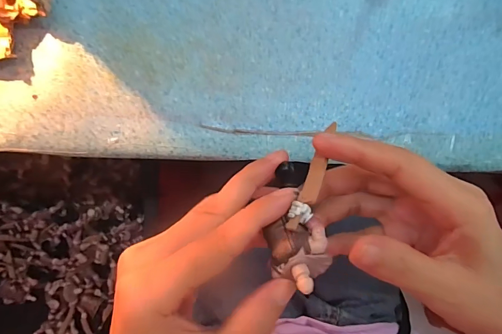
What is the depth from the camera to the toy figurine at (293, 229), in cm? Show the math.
Edge pixels: (308, 166), (312, 292)
Actual span across the view: about 6.0 cm
Span in the image = sqrt((312 - 308)^2 + (292 - 166)^2) = 126 px
Focal length: about 360 px
Distance from the camera = focal length * actual span / span in the image = 360 * 6.0 / 126 = 17.1 cm
